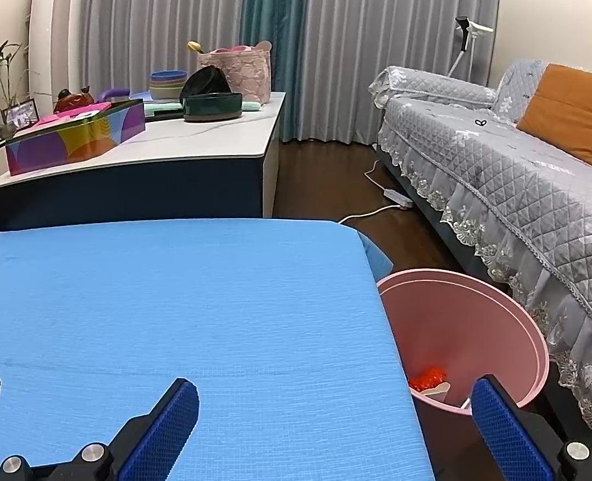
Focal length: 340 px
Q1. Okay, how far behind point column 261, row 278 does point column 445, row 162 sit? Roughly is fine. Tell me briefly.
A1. 590mm.

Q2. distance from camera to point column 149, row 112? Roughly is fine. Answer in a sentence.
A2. It's roughly 829mm from the lens.

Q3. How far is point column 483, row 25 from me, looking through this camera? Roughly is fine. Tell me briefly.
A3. Approximately 1810mm.

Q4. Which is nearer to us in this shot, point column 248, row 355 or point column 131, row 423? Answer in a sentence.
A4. The closer one is point column 131, row 423.

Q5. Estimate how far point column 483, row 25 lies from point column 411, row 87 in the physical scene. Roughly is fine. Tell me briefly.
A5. Somewhere around 1066mm.

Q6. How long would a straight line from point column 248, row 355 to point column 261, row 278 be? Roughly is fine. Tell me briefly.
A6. roughly 115mm

